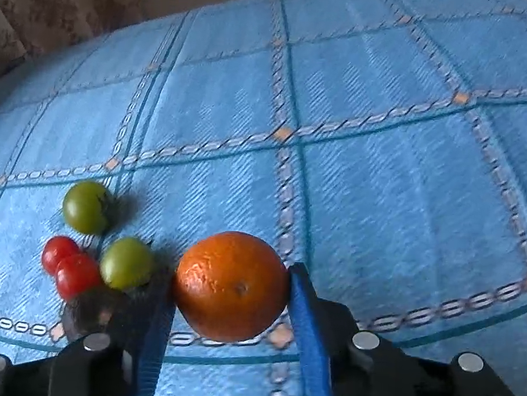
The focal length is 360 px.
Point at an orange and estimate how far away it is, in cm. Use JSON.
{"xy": [232, 287], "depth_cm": 10.6}
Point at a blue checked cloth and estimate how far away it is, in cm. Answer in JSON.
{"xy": [409, 177], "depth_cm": 18.0}
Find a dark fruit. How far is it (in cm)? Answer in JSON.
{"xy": [90, 313], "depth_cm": 15.4}
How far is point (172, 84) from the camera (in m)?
0.306
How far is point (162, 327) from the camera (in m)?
0.098
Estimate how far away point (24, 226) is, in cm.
23.7
